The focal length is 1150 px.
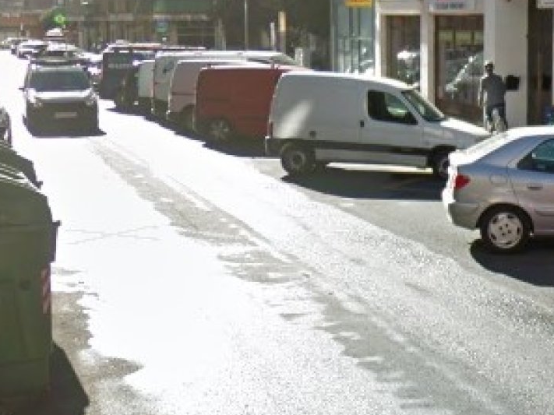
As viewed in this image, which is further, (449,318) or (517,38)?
(517,38)

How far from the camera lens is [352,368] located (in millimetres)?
8899

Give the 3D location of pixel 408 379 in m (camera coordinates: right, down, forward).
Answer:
(0.99, 1.29, 8.58)

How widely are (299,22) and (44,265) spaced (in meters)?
48.3

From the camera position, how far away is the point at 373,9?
36.2 metres

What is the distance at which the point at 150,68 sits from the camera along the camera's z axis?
36.0 m

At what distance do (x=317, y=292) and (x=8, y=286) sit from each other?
4.28 meters

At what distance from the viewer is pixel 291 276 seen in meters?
12.3

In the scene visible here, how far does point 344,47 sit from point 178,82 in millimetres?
11720

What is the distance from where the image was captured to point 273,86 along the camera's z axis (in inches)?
1041

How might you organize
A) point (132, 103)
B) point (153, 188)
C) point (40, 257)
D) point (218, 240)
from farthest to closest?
point (132, 103) → point (153, 188) → point (218, 240) → point (40, 257)

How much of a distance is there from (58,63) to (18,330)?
2927cm

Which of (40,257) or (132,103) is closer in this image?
(40,257)

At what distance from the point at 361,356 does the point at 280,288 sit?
103 inches

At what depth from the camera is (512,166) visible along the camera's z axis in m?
13.4

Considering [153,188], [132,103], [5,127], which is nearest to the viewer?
[153,188]

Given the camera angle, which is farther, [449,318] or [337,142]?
[337,142]

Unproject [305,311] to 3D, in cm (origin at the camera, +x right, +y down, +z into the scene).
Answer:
(27, 97, 1072)

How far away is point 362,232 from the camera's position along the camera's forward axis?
15078 mm

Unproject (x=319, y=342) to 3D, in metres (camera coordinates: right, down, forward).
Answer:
(0.36, 1.14, 9.64)

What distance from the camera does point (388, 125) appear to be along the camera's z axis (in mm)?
20148

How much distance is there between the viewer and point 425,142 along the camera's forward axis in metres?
20.1

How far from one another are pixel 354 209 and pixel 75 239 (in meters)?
4.42
